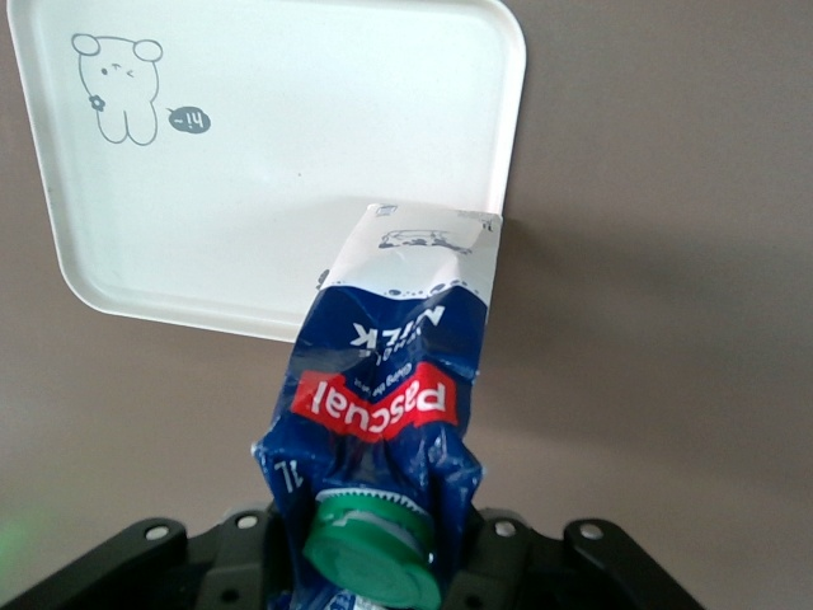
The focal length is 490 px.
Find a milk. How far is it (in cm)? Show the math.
Pixel: (395, 383)
Edge pixels: (277, 401), (471, 416)
Apparent size = √((471 - 277)² + (416 - 401)²) = 195 px
True size ≈ 5.2 cm
Depth = focal length · true size / apparent size = 490 · 5.2 / 195 = 13.1 cm
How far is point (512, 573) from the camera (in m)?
0.102
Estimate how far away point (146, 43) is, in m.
0.299
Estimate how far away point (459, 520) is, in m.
0.112
